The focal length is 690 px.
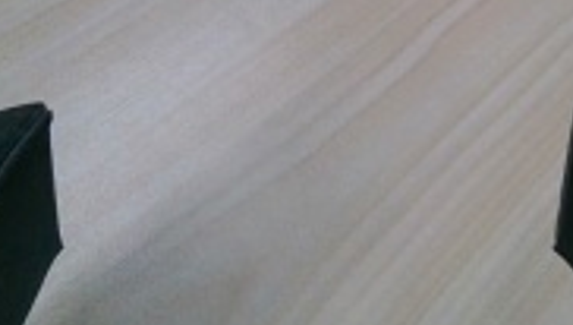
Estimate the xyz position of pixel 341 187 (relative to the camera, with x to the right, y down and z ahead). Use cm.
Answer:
(1.2, 0.5, 15.6)

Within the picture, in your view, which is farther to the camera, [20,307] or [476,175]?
[476,175]

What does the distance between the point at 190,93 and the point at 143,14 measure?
0.024 meters

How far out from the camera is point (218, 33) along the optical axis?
0.535 feet

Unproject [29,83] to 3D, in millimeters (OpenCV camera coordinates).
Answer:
(-56, -17, 146)

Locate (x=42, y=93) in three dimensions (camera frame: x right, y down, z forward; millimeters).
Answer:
(-53, -15, 146)

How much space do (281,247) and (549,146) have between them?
0.075m

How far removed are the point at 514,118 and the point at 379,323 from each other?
0.065m

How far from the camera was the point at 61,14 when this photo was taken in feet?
0.505

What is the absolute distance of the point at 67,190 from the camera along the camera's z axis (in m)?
0.139

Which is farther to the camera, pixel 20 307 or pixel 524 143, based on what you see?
pixel 524 143

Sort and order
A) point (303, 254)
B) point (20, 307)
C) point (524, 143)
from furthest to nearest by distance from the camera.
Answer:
point (524, 143), point (303, 254), point (20, 307)

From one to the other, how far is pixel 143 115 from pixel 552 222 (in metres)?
0.098

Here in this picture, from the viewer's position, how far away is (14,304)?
0.272 ft

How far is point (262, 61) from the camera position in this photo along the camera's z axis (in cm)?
16.3

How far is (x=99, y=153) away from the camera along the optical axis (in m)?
0.144

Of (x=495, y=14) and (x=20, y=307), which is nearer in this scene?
(x=20, y=307)

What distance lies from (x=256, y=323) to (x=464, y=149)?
6.6cm

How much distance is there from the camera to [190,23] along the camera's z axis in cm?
16.2

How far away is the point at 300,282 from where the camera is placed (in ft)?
0.475

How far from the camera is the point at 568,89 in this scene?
0.184 meters

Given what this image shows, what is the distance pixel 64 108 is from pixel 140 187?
24 millimetres

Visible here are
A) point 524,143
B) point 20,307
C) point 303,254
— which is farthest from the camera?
point 524,143
